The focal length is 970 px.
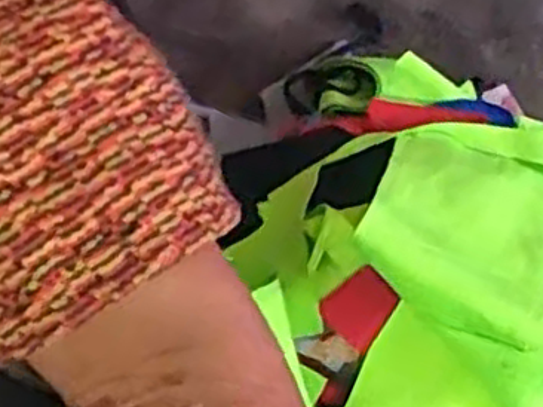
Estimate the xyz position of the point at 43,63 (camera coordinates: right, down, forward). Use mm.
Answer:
(-54, -34, 239)

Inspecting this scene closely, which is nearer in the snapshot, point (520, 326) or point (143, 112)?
point (143, 112)

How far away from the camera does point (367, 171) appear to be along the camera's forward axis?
0.60 metres

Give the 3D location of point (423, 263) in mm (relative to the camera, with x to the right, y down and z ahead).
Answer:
(85, 34, 537)

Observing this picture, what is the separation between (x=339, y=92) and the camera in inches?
30.53

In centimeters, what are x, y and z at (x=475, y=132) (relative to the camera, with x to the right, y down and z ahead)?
(13.1, -4.5, 61.0)

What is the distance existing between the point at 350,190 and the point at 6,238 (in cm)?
38.0

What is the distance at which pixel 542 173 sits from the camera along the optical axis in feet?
1.96

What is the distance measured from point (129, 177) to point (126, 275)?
2.4cm

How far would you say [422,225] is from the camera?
0.54m

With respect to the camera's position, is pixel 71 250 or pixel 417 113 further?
pixel 417 113

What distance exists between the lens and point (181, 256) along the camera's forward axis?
0.777ft

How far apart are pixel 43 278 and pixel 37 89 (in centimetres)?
4.5

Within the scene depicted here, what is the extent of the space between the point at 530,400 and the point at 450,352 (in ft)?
0.17

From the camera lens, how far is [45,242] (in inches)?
9.14

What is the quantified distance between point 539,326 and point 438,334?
0.187 feet

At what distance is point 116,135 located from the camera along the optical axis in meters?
0.24

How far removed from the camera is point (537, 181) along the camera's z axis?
59.3 centimetres

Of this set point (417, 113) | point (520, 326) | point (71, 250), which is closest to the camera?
point (71, 250)

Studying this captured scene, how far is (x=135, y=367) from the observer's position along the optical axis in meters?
0.23

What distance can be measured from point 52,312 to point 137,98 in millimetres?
57

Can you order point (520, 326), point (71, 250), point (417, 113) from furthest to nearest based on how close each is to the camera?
point (417, 113), point (520, 326), point (71, 250)
